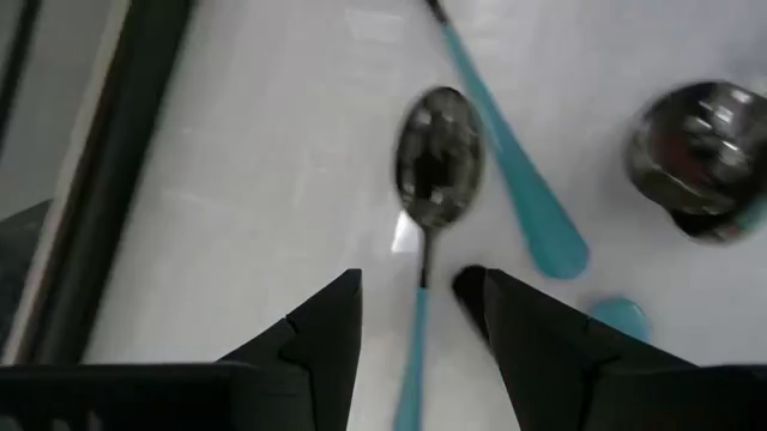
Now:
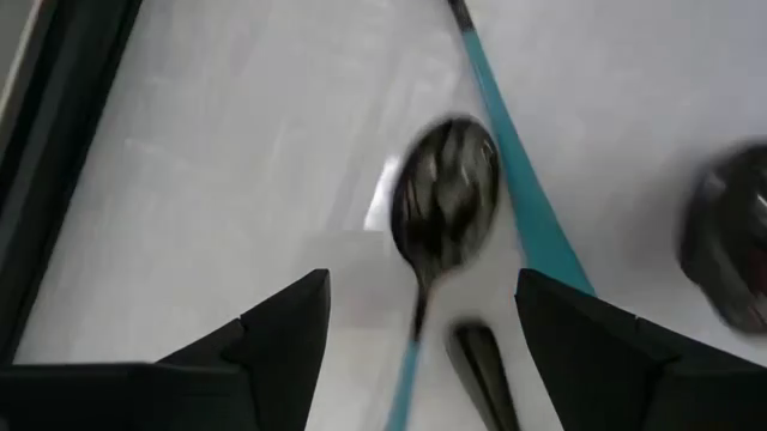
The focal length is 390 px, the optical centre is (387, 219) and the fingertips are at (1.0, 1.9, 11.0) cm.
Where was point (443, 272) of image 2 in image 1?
[443, 222]
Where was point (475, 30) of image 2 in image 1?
[452, 23]
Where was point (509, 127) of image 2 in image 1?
[489, 102]
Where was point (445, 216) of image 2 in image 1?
[437, 167]
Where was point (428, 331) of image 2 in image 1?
[434, 277]
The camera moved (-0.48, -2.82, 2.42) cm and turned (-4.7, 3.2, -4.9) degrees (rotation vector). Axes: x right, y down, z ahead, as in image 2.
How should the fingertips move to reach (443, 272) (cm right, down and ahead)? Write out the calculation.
Same point in image 1: (443, 222)
Lens distortion: small
Without the rotation = (443, 222) rotated by (4.7, -3.2, 4.9) degrees = (422, 194)
Shift in y = 194 - 272 = -78 px
Pixels from centre = 194 - 219 = -25 px
Depth = (focal length * move down - pixels from centre * move ahead) / shift = (390 * (-2.82) - (-25) * 2.42) / (-78) = (-1099.8 - (-60.5)) / (-78) = -1039.3 / (-78) = 13.3 cm
Right of the camera = (x - centre x) * depth / focal length = (443 - 387) * 13.3 / 390 = 1.9 cm
Down from the camera = (y - centre y) * depth / focal length = (272 - 219) * 13.3 / 390 = 1.8 cm
Offset = (right, down, depth) - fingertips = (1.9, 1.8, 13.3) - (1.0, 1.9, 11.0) = (0.9, -0.1, 2.3) cm
If I closed now, would that point be between the fingertips? no
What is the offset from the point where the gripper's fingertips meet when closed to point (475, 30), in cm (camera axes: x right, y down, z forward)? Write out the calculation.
Same point in image 1: (452, 23)
Lens distortion: small
Without the rotation = (452, 23) rotated by (4.7, -3.2, 4.9) degrees = (451, -11)
Shift in y = -11 - 30 = -41 px
Pixels from centre = -11 - 219 = -230 px
Depth = (focal length * move down - pixels from centre * move ahead) / shift = (390 * (-2.82) - (-230) * 2.42) / (-41) = (-1099.8 - (-556.6)) / (-41) = -543.2 / (-41) = 13.2 cm
Right of the camera = (x - centre x) * depth / focal length = (475 - 387) * 13.2 / 390 = 3.0 cm
Down from the camera = (y - centre y) * depth / focal length = (30 - 219) * 13.2 / 390 = -6.4 cm
Offset = (right, down, depth) - fingertips = (3.0, -6.4, 13.2) - (1.0, 1.9, 11.0) = (2.0, -8.3, 2.2) cm
If I closed now, would that point be between the fingertips? no
